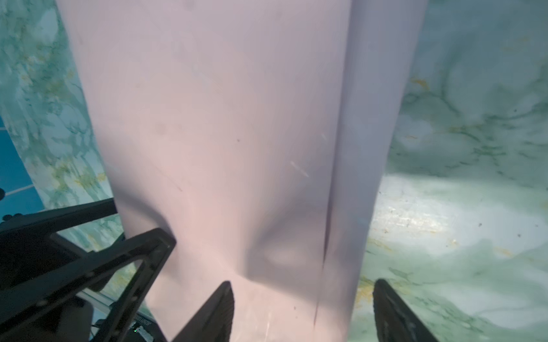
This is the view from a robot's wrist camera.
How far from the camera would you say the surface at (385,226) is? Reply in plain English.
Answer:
Roughly 5.5 inches.
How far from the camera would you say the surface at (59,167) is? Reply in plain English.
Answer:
Roughly 15.1 inches.
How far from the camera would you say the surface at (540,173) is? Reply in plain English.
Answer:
Roughly 3.5 inches.
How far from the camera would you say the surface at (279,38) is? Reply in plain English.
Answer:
Roughly 2.6 inches.
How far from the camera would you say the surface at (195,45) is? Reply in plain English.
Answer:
Roughly 3.0 inches.
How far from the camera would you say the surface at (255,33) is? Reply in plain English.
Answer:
Roughly 2.6 inches.
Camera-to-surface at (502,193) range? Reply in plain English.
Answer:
Its depth is about 3.9 inches.
